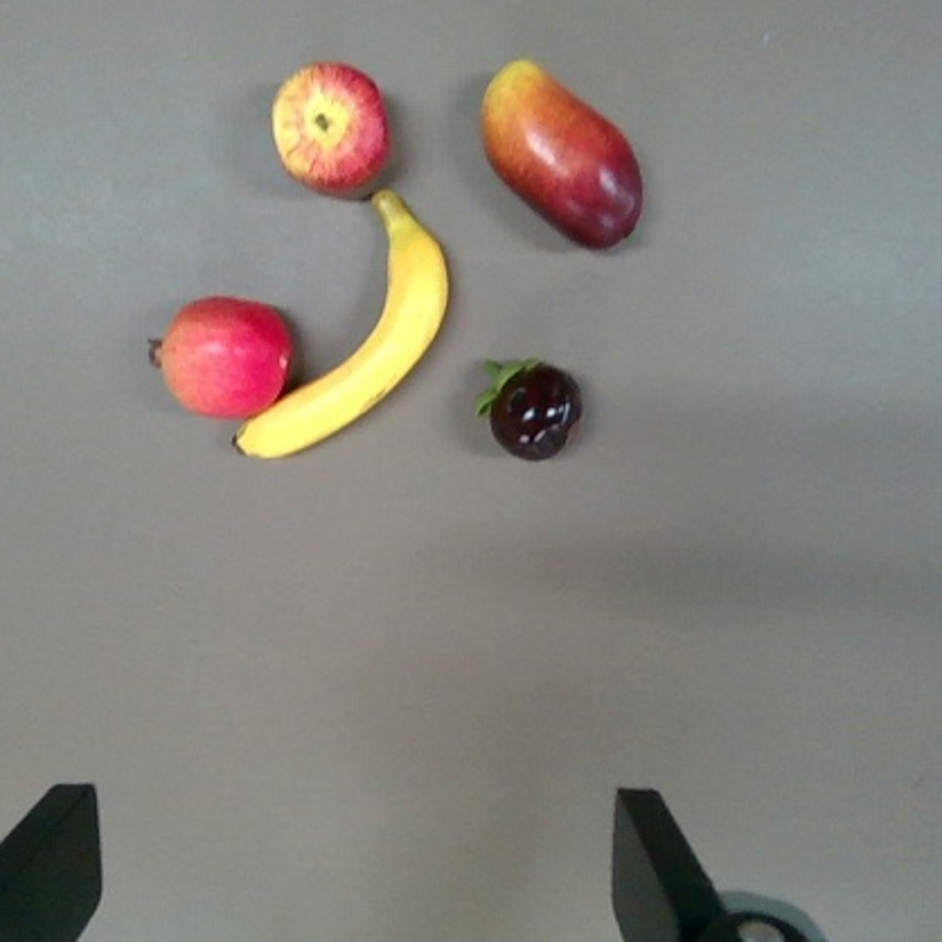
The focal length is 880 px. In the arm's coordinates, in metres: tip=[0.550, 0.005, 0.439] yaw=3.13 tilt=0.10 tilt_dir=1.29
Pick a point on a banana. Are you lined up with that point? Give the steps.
Banana: pixel (341, 397)
Spot straight below the gripper: (412, 475)
Offset right in the picture: about -0.043 m
Offset up in the picture: about 0.057 m
Picture right, in the arm's axes = (cos(yaw), sin(yaw)) = (cos(3.13), sin(3.13)) = (-1.000, 0.012)
Picture up, in the arm's axes = (-sin(yaw), cos(yaw)) = (-0.012, -1.000)
Move = offset right * picture right + offset up * picture up = -0.043 * (-1.000, 0.012) + 0.057 * (-0.012, -1.000) = (0.042, -0.058) m
New position = tip + move = (0.550, 0.005) + (0.042, -0.058) = (0.592, -0.053) m
Distance to move = sqrt(0.042^2 + (-0.058)^2) = 0.072 m
Lined up (within 0.02 m)? 0.072 >= 0.02, so no
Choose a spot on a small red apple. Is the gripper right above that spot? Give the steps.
Small red apple: pixel (330, 120)
Spot straight below the gripper: (412, 475)
Offset right in the picture: about -0.041 m
Offset up in the picture: about 0.216 m
Picture right, in the arm's axes = (cos(yaw), sin(yaw)) = (cos(3.13), sin(3.13)) = (-1.000, 0.012)
Picture up, in the arm's axes = (-sin(yaw), cos(yaw)) = (-0.012, -1.000)
Move = offset right * picture right + offset up * picture up = -0.041 * (-1.000, 0.012) + 0.216 * (-0.012, -1.000) = (0.038, -0.216) m
New position = tip + move = (0.550, 0.005) + (0.038, -0.216) = (0.588, -0.211) m
Distance to move = sqrt(0.038^2 + (-0.216)^2) = 0.219 m
Lined up (within 0.02 m)? 0.219 >= 0.02, so no
